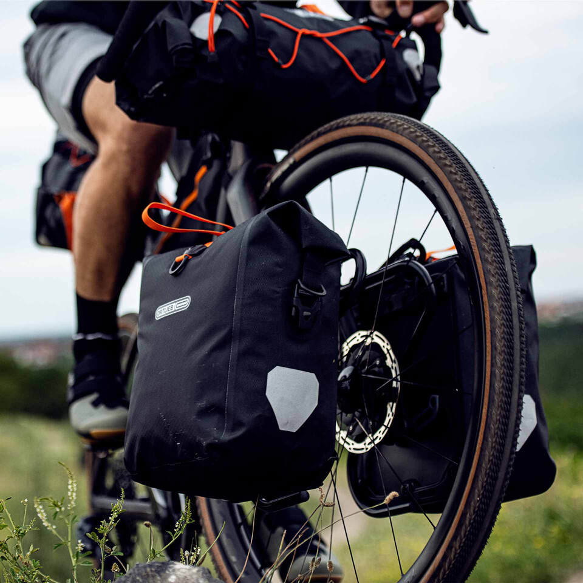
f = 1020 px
The camera depth at the grey cycling shoe at pixel [98, 399] is 6 ft.
From the viewpoint of this photo, the black sock is 6 ft away.
